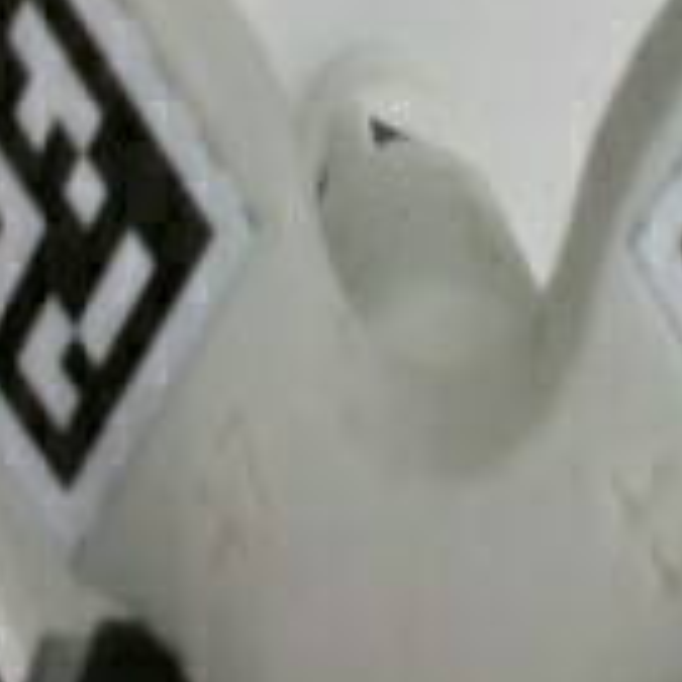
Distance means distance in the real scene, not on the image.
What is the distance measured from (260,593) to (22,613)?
0.476 feet

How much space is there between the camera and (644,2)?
0.456 feet

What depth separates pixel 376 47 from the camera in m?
0.140

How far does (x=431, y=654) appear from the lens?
2.43 inches

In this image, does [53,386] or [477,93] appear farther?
[477,93]

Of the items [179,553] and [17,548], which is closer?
[179,553]

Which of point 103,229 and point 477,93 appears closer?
point 103,229

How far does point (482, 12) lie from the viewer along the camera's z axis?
139 mm

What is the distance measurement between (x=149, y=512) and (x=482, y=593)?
2.5 centimetres

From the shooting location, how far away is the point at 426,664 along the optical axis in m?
0.062

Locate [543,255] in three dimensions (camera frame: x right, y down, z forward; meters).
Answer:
(0.038, -0.009, 0.147)

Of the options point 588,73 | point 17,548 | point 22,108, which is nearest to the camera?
point 22,108

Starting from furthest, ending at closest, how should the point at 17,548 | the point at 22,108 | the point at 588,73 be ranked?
1. the point at 17,548
2. the point at 588,73
3. the point at 22,108

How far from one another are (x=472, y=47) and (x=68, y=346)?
3.89 inches

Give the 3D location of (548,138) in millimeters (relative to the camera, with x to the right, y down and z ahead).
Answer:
(38, -21, 143)

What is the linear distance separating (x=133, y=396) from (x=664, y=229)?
3.7cm

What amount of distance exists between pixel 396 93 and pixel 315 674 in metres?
0.086

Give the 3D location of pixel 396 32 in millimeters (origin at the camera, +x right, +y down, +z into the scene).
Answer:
(10, -31, 139)

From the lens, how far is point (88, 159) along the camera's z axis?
5.2 cm

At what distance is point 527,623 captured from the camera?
61 millimetres

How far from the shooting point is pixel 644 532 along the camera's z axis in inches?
2.28

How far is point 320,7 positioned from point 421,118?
0.82 inches

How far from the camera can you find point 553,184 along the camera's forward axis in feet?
0.474
